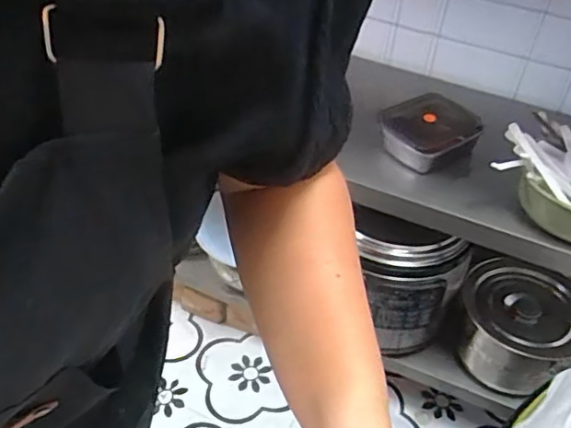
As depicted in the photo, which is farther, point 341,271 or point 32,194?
point 341,271

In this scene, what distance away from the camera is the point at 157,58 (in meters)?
0.198

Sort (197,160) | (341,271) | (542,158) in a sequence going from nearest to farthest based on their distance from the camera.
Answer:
(197,160), (341,271), (542,158)

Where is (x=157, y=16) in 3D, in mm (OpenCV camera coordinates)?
(-41, -63, 192)

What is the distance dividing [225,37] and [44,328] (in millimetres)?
152

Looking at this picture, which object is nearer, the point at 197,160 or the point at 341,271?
the point at 197,160

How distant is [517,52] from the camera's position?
4.107 feet

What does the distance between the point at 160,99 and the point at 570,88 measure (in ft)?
3.922

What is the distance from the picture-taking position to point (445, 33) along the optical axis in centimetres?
127.5

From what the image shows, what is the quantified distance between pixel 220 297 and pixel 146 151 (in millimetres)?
1212

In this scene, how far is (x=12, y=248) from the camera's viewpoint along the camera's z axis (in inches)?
8.53

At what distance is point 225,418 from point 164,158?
1.178 meters

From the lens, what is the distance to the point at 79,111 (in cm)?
20.1

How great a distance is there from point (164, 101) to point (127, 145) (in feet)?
0.072

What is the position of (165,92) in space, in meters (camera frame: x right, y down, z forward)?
(-0.042, -0.042, 0.205)

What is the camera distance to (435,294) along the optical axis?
1.133m

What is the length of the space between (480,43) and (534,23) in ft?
0.369

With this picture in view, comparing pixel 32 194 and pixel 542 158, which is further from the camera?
pixel 542 158

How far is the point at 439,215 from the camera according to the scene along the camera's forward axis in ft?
3.699

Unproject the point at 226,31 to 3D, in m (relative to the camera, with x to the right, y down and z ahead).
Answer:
(-0.020, -0.062, 0.202)

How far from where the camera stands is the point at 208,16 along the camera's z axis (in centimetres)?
19.8

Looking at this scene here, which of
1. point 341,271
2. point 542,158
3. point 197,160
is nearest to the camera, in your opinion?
point 197,160

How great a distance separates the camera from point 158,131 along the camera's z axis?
0.703 ft
